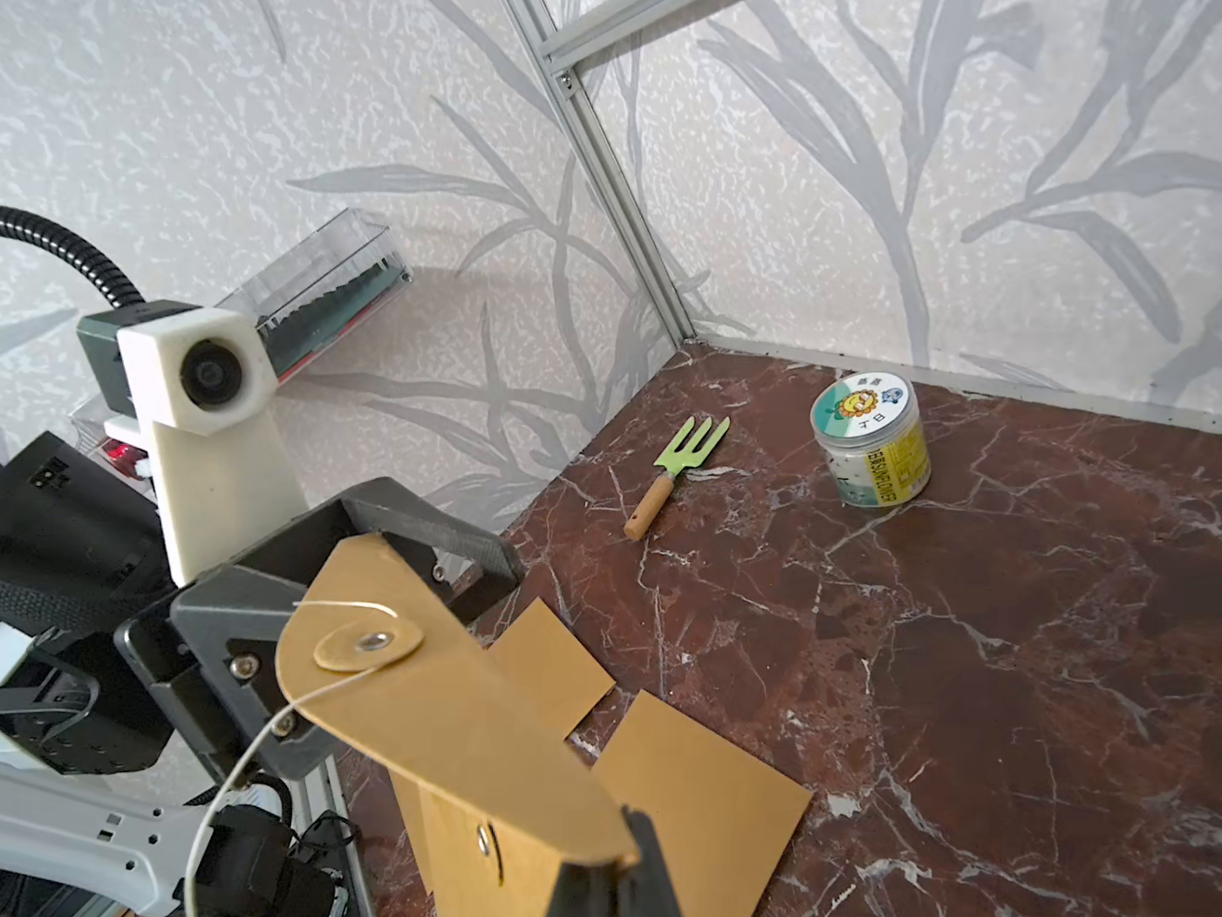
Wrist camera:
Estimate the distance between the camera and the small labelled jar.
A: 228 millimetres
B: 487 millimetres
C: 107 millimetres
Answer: B
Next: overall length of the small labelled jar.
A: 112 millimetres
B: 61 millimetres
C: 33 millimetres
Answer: A
